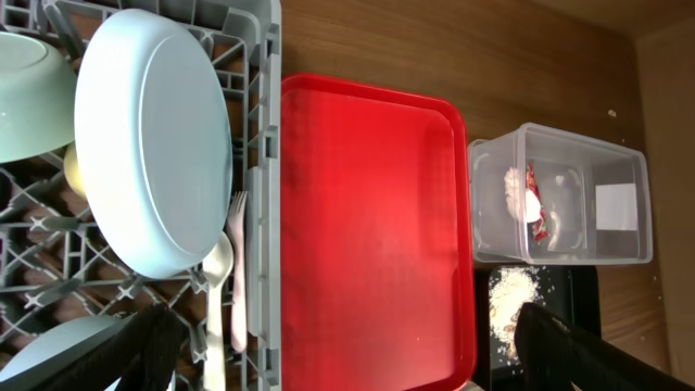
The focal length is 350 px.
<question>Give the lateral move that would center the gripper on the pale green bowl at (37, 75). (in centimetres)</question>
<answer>left: 19.7</answer>
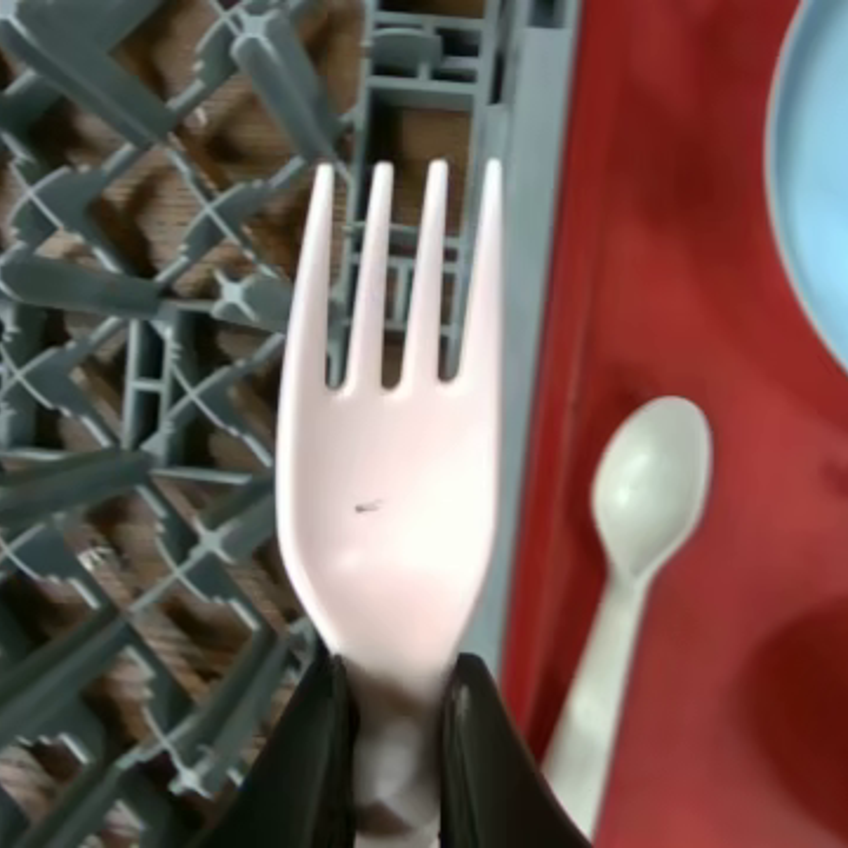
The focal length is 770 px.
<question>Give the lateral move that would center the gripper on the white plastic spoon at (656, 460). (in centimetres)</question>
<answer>right: 7.7</answer>
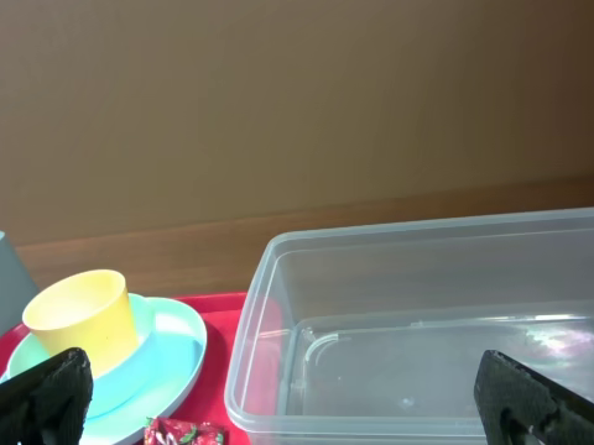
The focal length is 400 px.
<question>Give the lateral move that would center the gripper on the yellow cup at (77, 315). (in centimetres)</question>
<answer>left: 16.2</answer>
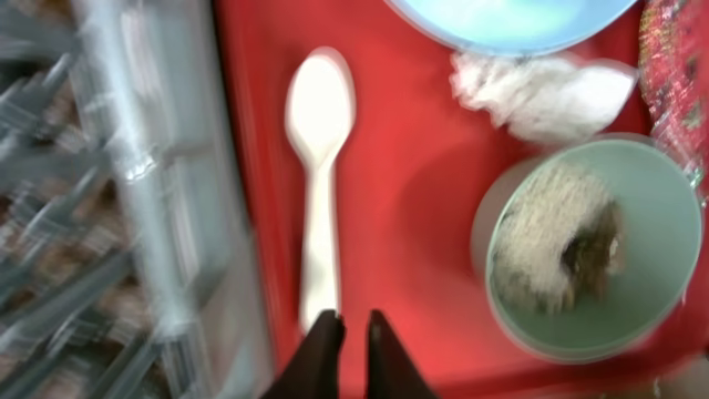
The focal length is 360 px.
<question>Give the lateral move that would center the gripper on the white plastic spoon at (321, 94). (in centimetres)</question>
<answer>left: 1.7</answer>
